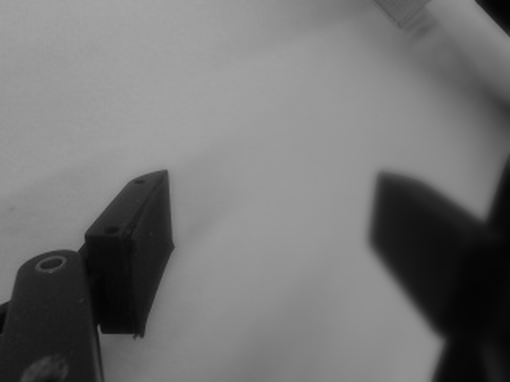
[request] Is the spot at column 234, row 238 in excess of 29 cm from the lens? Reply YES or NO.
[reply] NO
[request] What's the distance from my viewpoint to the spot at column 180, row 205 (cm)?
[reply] It's roughly 15.5 cm from the lens.
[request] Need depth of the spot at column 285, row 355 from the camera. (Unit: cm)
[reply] 15.1 cm or so.
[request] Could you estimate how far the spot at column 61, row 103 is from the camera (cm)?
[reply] Estimated at 14.7 cm.
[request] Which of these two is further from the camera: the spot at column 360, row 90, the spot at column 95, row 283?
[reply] That's the spot at column 360, row 90.
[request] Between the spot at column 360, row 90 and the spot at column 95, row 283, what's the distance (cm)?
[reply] Estimated: 24.2 cm.
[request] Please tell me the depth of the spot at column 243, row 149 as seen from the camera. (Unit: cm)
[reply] 18.6 cm.
